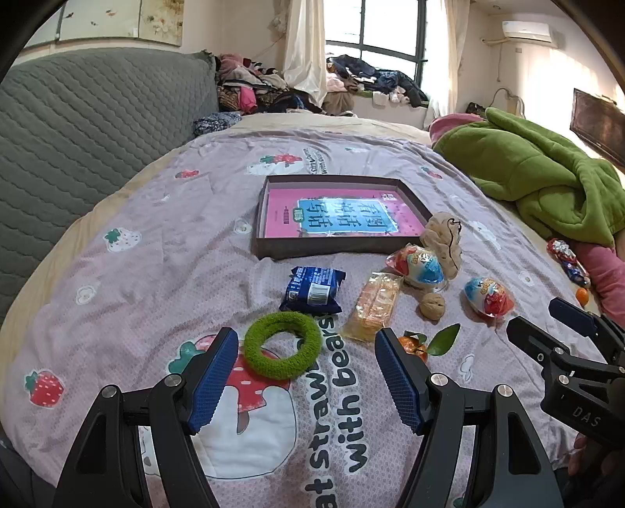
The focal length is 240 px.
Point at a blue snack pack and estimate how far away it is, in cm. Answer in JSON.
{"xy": [311, 290], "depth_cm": 26.2}
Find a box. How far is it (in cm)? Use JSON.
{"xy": [304, 214], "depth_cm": 42.2}
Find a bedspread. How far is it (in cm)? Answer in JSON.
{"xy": [170, 272], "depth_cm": 29.5}
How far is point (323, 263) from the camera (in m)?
0.328
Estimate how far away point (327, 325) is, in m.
0.255
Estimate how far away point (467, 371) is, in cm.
18.5
